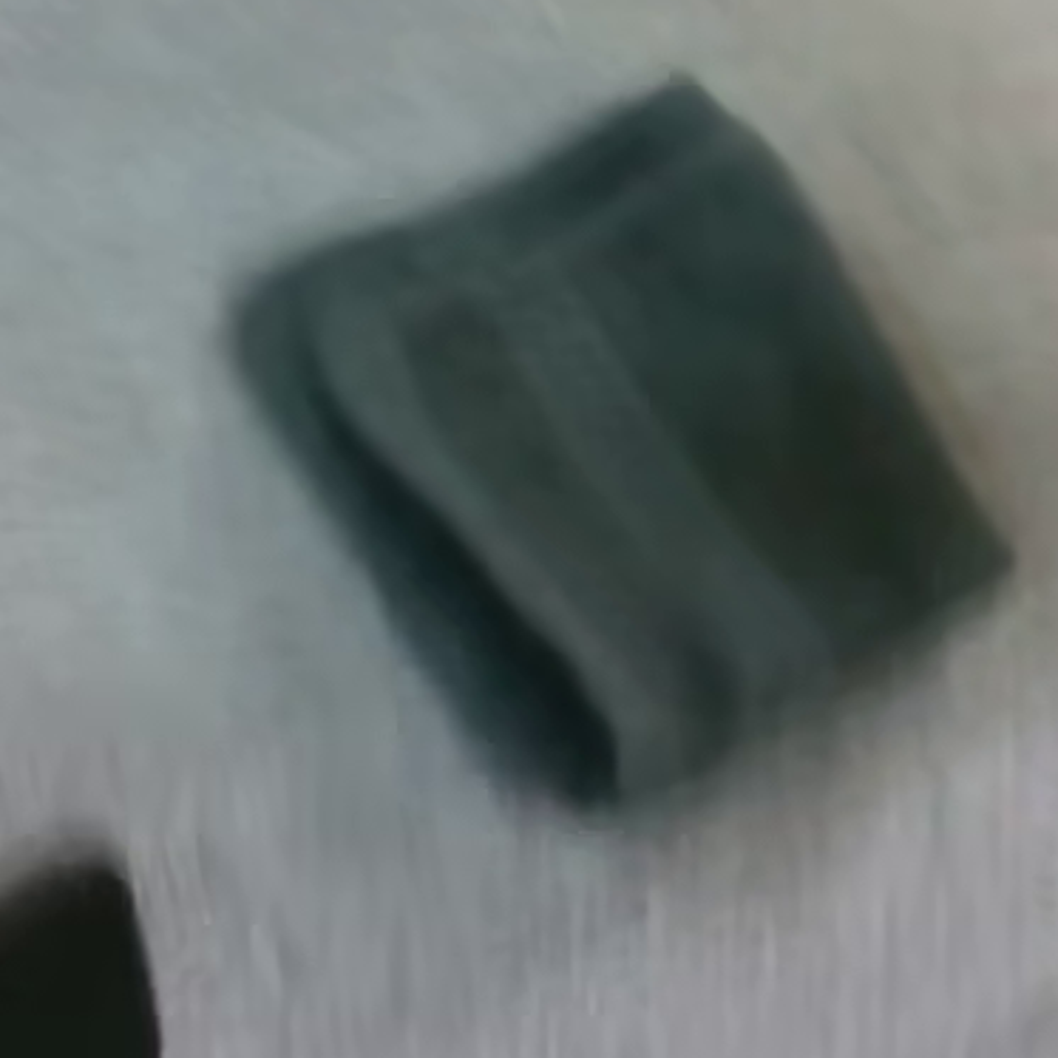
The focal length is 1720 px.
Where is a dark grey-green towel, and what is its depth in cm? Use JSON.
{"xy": [616, 375], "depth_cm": 40.1}
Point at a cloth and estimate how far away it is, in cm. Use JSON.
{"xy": [137, 21], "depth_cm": 36.7}
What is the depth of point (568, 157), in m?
0.417
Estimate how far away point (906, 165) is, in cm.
48.4
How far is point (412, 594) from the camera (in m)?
0.354
